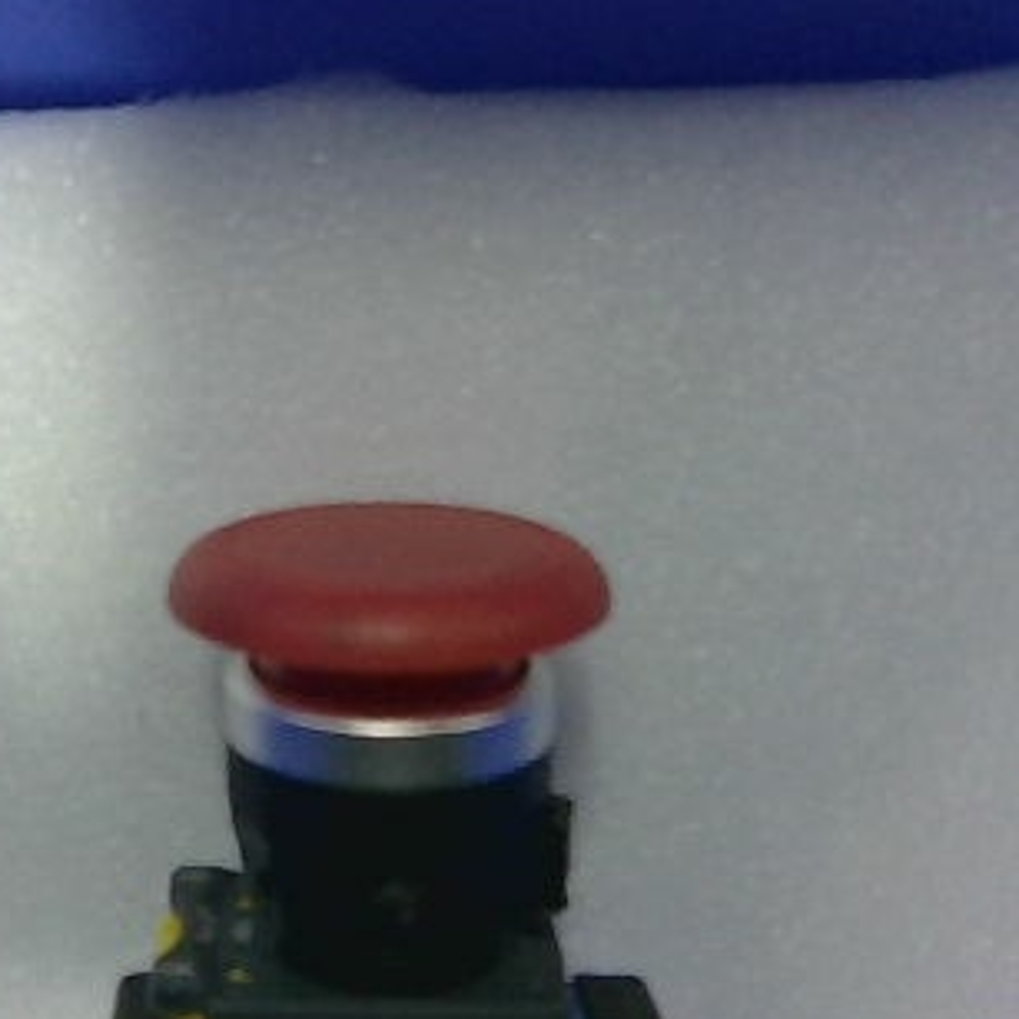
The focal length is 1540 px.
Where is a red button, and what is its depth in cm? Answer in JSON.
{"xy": [366, 605], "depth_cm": 12.6}
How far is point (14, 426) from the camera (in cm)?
15.4
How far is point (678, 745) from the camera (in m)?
0.161
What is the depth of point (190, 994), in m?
0.133
